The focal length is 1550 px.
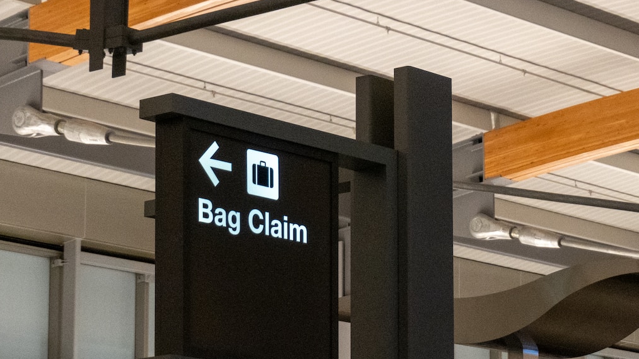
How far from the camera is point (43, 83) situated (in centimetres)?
1505

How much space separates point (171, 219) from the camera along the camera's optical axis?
3.38 m

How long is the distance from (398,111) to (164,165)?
80 centimetres

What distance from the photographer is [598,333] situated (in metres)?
6.36

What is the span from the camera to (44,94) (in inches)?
626

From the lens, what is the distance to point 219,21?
5115 millimetres

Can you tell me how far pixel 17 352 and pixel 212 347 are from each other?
49.6 feet

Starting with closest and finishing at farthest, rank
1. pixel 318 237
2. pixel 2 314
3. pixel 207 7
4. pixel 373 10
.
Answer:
1. pixel 318 237
2. pixel 207 7
3. pixel 373 10
4. pixel 2 314

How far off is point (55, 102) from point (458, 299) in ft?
33.5

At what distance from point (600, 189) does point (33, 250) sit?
683 cm

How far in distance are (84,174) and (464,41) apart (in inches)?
242

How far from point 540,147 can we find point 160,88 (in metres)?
3.86

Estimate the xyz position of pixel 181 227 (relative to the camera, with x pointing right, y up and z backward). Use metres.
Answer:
(-0.30, -0.10, -3.36)

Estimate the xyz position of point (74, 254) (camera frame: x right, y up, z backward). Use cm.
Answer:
(-289, -89, -1848)

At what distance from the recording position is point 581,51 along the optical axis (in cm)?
1459

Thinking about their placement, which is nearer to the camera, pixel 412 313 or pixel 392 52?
pixel 412 313

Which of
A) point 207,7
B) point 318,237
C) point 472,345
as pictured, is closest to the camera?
point 318,237

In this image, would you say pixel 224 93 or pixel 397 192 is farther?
pixel 224 93

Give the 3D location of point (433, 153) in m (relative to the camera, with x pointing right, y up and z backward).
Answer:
(0.30, 0.07, -4.01)

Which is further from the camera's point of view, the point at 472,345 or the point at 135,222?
the point at 135,222

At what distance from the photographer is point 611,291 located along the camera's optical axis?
5884 mm

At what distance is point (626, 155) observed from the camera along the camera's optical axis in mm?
17709

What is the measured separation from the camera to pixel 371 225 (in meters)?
3.90
